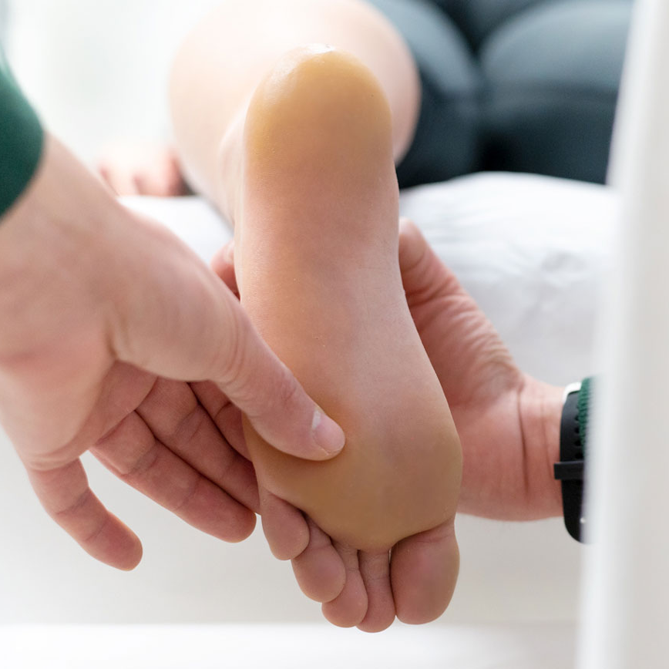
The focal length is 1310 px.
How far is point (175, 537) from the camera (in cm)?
58.3
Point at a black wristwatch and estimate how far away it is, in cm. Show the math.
Location: (573, 455)
Endpoints: (573, 537), (576, 384)
Apparent size = sqrt((576 - 573)^2 + (537 - 384)^2) = 153 px
Real size ≈ 6.5 cm
Depth = focal length * real size / apparent size = 1310 * 6.5 / 153 = 55.7 cm
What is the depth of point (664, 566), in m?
0.351
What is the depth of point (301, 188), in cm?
47.3
